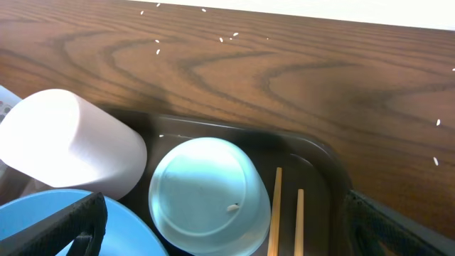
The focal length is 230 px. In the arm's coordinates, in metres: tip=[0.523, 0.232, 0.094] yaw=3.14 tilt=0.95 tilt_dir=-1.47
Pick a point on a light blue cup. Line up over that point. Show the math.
Light blue cup: pixel (207, 181)
Going straight down, the gripper lands at: (229, 216)
Error right in the image: about -0.011 m
Error up in the image: about 0.016 m
Image right, in the arm's axes = (cos(yaw), sin(yaw)) = (cos(3.14), sin(3.14)) = (-1.000, 0.002)
Image up, in the arm's axes = (-sin(yaw), cos(yaw)) = (-0.002, -1.000)
Move = error right * image right + error up * image up = -0.011 * (-1.000, 0.002) + 0.016 * (-0.002, -1.000) = (0.011, -0.016) m
Goal = tip + move = (0.523, 0.232) + (0.011, -0.016) = (0.534, 0.216) m
Length of the move = sqrt(0.011^2 + (-0.016)^2) = 0.019 m
Lined up already (within 0.02 m)? 0.019 < 0.02, so yes
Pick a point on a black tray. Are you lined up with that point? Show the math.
Black tray: pixel (293, 151)
Going straight down, the gripper lands at: (229, 216)
Error right in the image: about 0.045 m
Error up in the image: about 0.063 m
Image right, in the arm's axes = (cos(yaw), sin(yaw)) = (cos(3.14), sin(3.14)) = (-1.000, 0.002)
Image up, in the arm's axes = (-sin(yaw), cos(yaw)) = (-0.002, -1.000)
Move = error right * image right + error up * image up = 0.045 * (-1.000, 0.002) + 0.063 * (-0.002, -1.000) = (-0.045, -0.063) m
Goal = tip + move = (0.523, 0.232) + (-0.045, -0.063) = (0.478, 0.169) m
Length of the move = sqrt((-0.045)^2 + (-0.063)^2) = 0.077 m
Lined up (within 0.02 m)? 0.077 >= 0.02, so no
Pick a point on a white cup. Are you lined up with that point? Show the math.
White cup: pixel (70, 146)
Going straight down, the gripper lands at: (229, 216)
Error right in the image: about -0.099 m
Error up in the image: about 0.042 m
Image right, in the arm's axes = (cos(yaw), sin(yaw)) = (cos(3.14), sin(3.14)) = (-1.000, 0.002)
Image up, in the arm's axes = (-sin(yaw), cos(yaw)) = (-0.002, -1.000)
Move = error right * image right + error up * image up = -0.099 * (-1.000, 0.002) + 0.042 * (-0.002, -1.000) = (0.099, -0.042) m
Goal = tip + move = (0.523, 0.232) + (0.099, -0.042) = (0.622, 0.190) m
Length of the move = sqrt(0.099^2 + (-0.042)^2) = 0.108 m
Lined up (within 0.02 m)? 0.108 >= 0.02, so no
